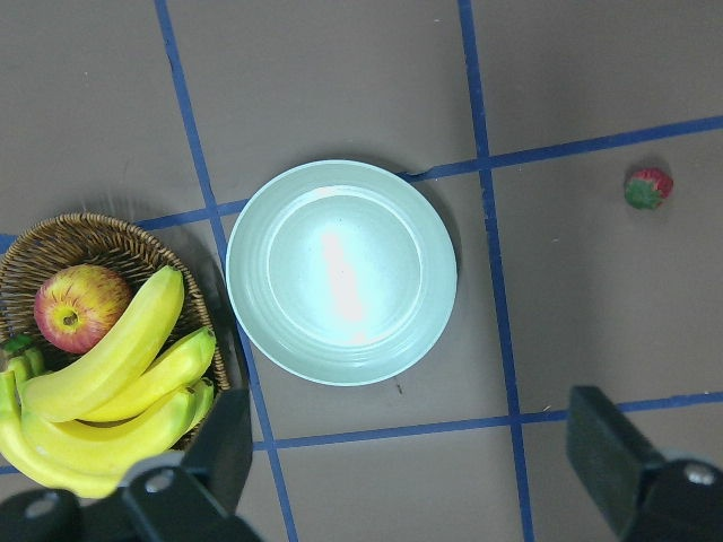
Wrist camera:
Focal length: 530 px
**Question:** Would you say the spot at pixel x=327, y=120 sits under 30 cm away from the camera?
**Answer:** No.

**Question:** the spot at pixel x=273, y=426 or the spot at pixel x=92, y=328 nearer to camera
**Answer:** The spot at pixel x=92, y=328.

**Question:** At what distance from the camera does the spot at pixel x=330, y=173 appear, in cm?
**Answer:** 43.0 cm.

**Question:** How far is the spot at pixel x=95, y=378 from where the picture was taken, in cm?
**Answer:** 41.8 cm.

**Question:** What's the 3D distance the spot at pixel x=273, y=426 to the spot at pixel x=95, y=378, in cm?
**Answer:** 17.1 cm.

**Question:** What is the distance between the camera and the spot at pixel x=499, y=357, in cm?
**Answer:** 47.4 cm.

